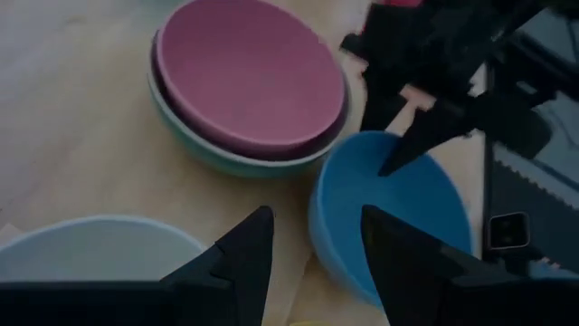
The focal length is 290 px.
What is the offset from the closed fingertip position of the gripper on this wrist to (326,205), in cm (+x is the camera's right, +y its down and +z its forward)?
(2.0, 1.5, 14.9)

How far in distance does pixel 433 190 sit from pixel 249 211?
6.78 inches

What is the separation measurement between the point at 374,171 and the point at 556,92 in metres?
0.588

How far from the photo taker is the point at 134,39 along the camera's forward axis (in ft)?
0.963

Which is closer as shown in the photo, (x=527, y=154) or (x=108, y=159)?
(x=527, y=154)

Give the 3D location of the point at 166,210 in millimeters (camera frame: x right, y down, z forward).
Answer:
(-104, 37, 242)

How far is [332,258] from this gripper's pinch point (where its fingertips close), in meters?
0.098

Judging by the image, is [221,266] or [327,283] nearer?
[221,266]

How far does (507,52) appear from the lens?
56.6 centimetres

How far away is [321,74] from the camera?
0.256 m

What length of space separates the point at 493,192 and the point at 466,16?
290 mm

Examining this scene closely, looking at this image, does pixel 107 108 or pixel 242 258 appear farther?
pixel 107 108

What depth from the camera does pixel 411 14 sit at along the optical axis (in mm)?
185

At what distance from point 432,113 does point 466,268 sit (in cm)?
19.2

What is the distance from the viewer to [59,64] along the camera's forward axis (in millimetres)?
257

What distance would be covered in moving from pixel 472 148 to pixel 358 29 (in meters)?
0.238

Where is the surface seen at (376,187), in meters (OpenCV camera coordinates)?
(0.083, 0.021, 0.285)

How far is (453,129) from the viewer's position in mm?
225

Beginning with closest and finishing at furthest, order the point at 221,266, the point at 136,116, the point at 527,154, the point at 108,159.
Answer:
the point at 221,266
the point at 527,154
the point at 108,159
the point at 136,116

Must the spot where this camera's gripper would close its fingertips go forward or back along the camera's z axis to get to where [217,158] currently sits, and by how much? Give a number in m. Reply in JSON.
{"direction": "forward", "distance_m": 0.098}

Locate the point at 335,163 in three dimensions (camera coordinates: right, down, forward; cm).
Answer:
(3.7, -0.2, 24.8)

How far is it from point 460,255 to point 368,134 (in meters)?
0.198

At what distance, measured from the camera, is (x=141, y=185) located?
0.243m

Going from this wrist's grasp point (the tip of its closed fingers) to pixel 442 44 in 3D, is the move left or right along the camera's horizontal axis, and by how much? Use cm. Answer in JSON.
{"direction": "right", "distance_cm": 9.0}

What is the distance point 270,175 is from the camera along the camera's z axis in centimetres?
22.8

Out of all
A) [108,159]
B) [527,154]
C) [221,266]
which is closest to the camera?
[221,266]

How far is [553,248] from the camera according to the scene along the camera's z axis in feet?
1.270
